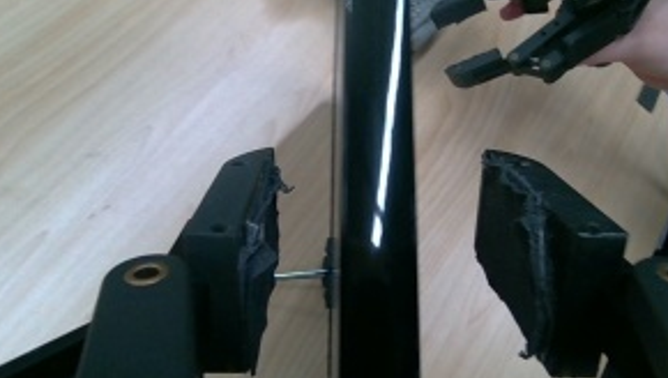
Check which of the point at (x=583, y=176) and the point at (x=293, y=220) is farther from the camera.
the point at (x=583, y=176)

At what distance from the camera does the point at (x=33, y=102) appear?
The point at (x=33, y=102) sits about 336 mm away.

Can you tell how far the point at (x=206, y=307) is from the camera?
The camera is 77 mm from the point at (x=206, y=307).

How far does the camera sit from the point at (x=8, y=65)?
Looks like 337 mm.

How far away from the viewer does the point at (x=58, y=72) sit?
346 mm.

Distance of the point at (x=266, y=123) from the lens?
About 386 mm from the camera.

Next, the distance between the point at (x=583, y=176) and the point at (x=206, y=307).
My estimate is 475 mm.

